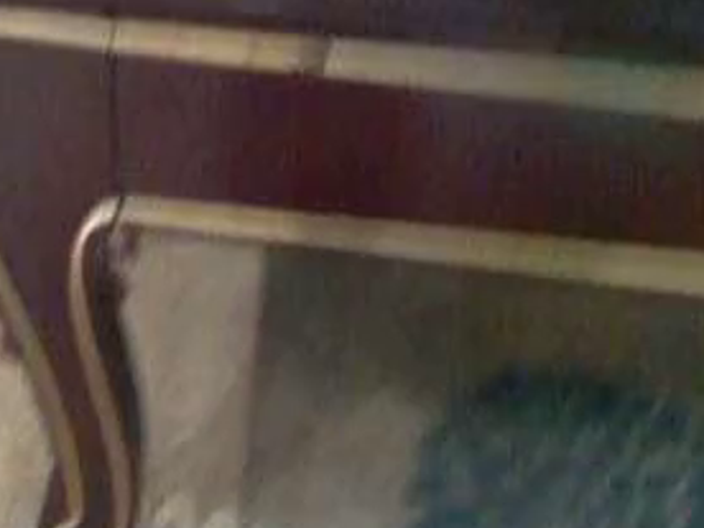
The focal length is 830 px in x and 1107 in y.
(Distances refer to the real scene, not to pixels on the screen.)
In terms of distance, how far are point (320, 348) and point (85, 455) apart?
0.327 meters

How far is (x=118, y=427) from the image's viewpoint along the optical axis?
25.00 inches

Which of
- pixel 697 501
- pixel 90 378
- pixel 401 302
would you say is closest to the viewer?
pixel 90 378

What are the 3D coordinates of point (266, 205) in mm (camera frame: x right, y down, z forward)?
(-56, -28, 526)

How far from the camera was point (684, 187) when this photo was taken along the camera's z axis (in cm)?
52.0

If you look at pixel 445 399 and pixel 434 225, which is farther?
pixel 445 399

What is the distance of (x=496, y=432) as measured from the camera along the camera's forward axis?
34.29 inches

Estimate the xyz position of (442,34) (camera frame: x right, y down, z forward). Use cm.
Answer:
(4.6, -9.2, 46.4)

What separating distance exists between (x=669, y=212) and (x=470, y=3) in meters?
0.169

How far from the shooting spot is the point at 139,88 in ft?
1.586

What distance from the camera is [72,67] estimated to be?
0.475 m

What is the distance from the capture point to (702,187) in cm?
52.0

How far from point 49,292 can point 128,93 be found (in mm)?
146

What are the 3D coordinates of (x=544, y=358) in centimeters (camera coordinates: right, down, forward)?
(20.6, 7.9, 95.6)

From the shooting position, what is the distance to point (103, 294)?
568mm

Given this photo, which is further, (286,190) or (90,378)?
(90,378)

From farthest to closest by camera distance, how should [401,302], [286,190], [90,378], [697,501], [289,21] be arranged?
[401,302] > [697,501] > [90,378] > [286,190] > [289,21]

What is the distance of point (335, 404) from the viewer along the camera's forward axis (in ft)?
2.839

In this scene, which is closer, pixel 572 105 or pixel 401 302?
pixel 572 105

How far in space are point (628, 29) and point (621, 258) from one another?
0.432 ft

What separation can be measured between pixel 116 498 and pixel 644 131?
0.447 metres

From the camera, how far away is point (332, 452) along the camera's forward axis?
32.46 inches

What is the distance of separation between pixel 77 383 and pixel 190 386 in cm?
25.3
